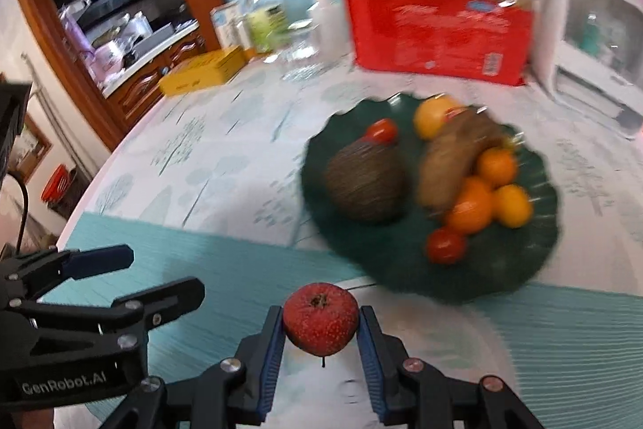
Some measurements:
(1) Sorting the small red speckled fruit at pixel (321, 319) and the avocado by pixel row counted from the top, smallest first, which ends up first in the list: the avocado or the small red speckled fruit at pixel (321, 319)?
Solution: The avocado
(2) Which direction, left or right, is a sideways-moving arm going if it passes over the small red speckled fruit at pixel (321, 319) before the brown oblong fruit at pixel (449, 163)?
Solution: Right
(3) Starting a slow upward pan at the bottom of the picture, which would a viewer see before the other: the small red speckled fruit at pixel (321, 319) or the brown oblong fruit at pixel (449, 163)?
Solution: The small red speckled fruit
